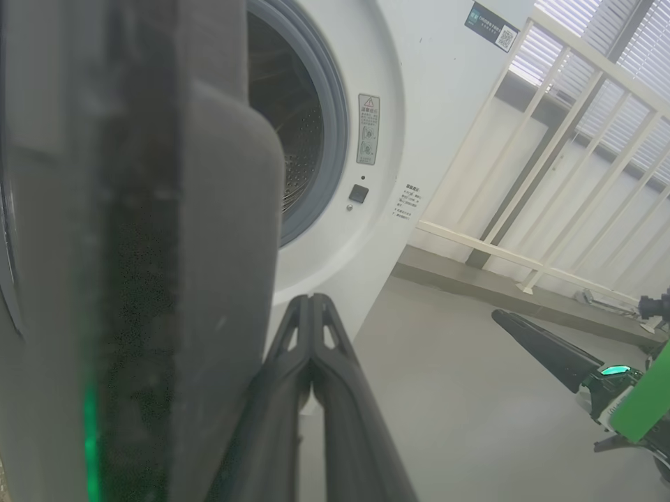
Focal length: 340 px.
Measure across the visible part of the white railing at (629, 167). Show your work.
Physical span ≈ 74.1 cm
Edge pixels: (563, 280), (667, 103)
Span in the image = √((667 - 563)² + (280 - 103)²) = 205 px
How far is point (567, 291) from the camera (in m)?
1.545
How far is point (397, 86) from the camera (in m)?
0.387
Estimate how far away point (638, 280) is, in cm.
153.6
